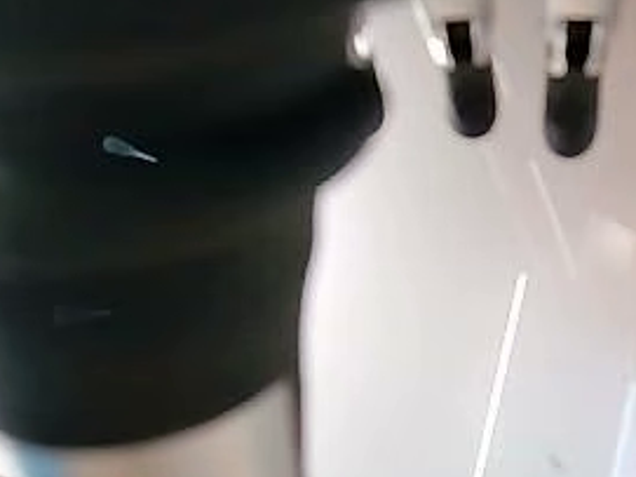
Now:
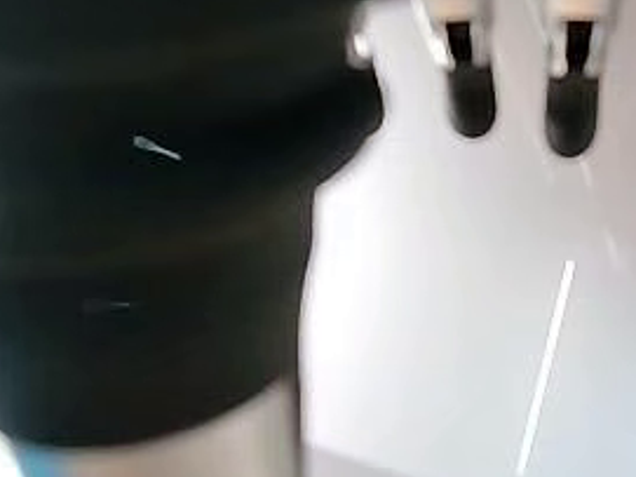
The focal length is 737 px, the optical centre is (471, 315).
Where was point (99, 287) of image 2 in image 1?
on the gripper
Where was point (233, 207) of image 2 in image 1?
on the gripper
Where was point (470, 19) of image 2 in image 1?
on the gripper
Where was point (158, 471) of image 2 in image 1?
on the gripper
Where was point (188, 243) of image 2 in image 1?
on the gripper
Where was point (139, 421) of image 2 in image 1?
on the gripper
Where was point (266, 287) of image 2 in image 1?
on the gripper
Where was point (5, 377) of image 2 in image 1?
on the gripper
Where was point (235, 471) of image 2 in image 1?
on the gripper
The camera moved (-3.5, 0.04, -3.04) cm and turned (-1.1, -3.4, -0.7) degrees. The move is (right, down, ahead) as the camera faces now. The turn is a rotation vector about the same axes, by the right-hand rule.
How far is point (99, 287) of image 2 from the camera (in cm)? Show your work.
Match in image 1: it moves with the camera, so can't triangulate
Depth by eye ≈ 6.0 cm
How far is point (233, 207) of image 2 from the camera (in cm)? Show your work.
Match in image 1: it moves with the camera, so can't triangulate
Depth by eye ≈ 6.0 cm
